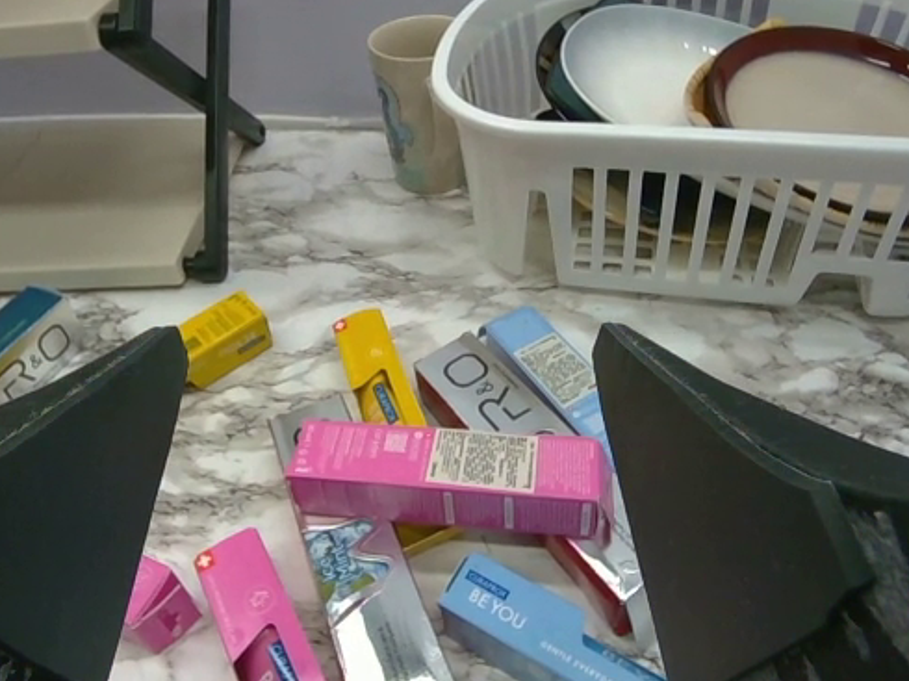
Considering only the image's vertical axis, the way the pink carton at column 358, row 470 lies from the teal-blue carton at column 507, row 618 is up.
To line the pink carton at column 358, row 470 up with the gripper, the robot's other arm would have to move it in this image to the right.
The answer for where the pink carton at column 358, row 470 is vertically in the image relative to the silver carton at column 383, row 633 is up.
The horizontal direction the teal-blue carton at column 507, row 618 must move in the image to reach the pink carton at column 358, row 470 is left.
